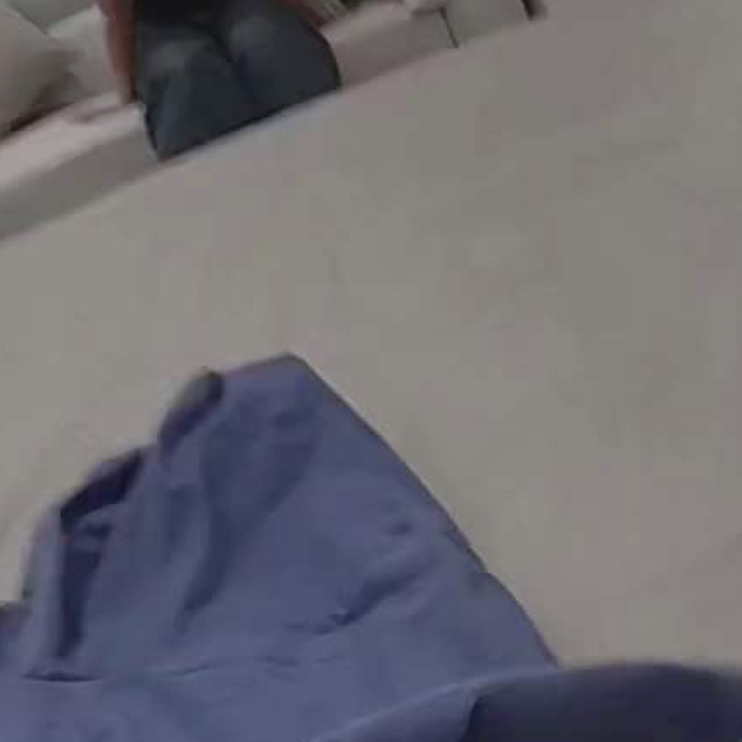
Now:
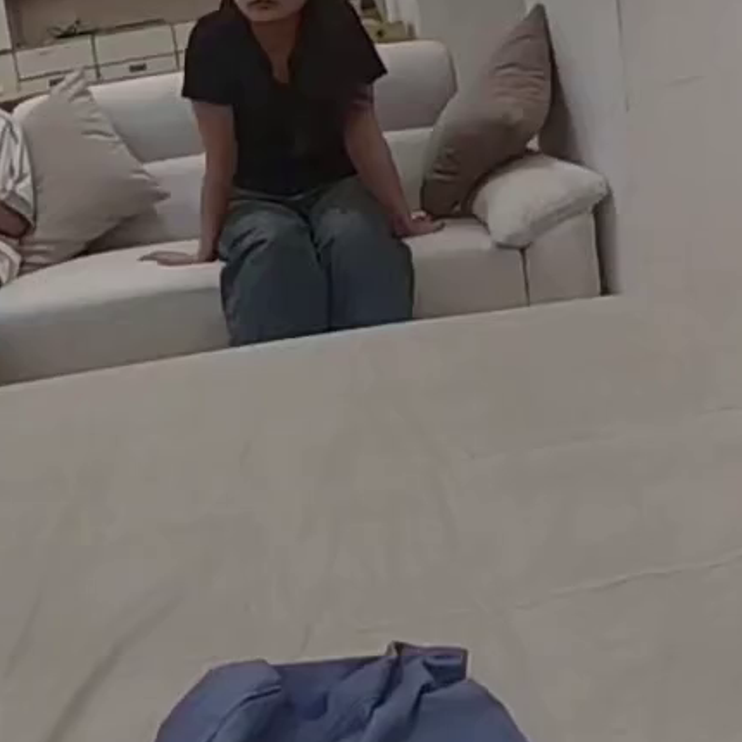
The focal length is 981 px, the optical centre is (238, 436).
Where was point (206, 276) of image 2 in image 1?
[130, 122]
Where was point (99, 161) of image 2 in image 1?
[2, 40]
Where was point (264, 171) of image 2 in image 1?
[160, 1]
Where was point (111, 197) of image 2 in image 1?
[24, 72]
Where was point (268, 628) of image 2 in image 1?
hidden
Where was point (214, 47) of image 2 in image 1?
out of view
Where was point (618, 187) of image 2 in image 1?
out of view
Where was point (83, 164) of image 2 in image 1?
out of view
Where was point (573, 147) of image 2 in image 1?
out of view
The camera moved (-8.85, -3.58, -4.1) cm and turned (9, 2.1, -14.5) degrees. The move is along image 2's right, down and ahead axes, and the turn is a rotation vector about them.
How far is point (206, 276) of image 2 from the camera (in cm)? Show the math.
Same point in image 1: (130, 122)
Lens distortion: too large to triangulate
Depth by eye ≈ 193.8 cm
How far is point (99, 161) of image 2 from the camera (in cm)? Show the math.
Same point in image 1: (2, 40)
Lens distortion: too large to triangulate
Depth by eye ≈ 227.5 cm
